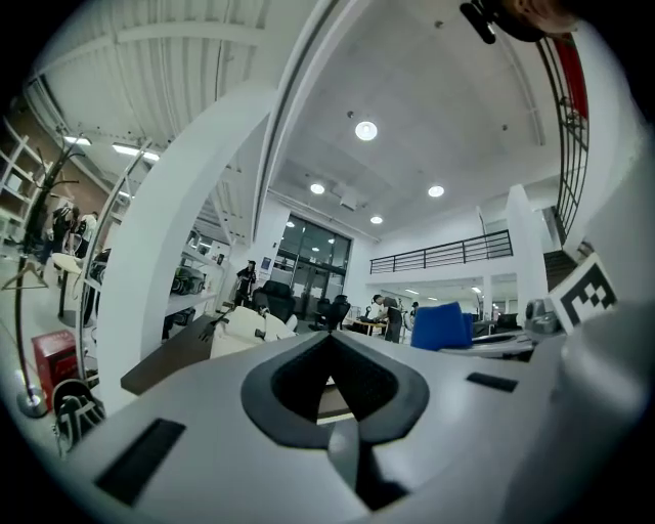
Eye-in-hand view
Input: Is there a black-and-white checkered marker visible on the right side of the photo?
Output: Yes, a black-and-white checkered marker is visible on the right side.
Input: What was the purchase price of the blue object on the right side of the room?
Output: The purchase price of the blue object cannot be determined from the photo.
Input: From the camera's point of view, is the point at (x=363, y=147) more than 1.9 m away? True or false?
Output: true
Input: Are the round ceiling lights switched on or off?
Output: Switched on.
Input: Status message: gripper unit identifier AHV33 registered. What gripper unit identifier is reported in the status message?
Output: The reported gripper unit identifier is AHV33.
